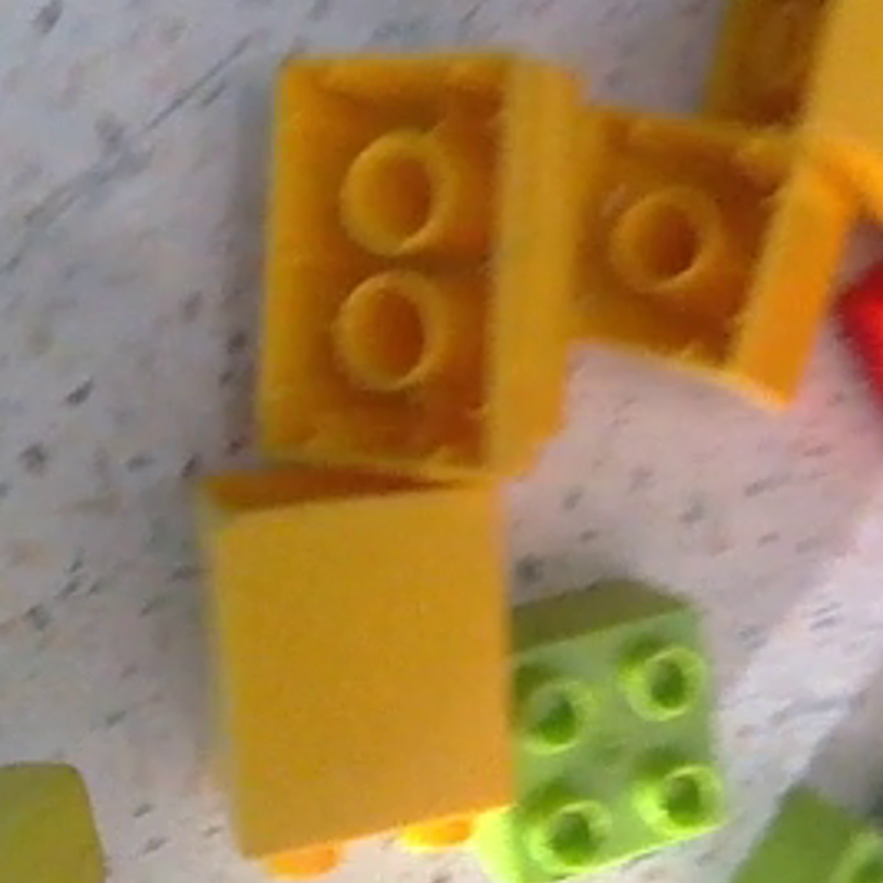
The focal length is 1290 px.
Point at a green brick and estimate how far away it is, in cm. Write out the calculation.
Location: (600, 735)
Edge pixels: (575, 589), (602, 869)
Span in the image = √((602 − 575)² + (869 − 589)²) = 281 px
Actual span ≈ 3.7 cm
Distance = focal length × actual span ÷ span in the image = 1290 × 3.7 ÷ 281 = 17.0 cm
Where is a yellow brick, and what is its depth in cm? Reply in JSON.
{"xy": [358, 656], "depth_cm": 14.2}
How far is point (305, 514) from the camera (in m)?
0.140
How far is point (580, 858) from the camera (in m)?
0.166
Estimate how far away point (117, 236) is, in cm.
15.9
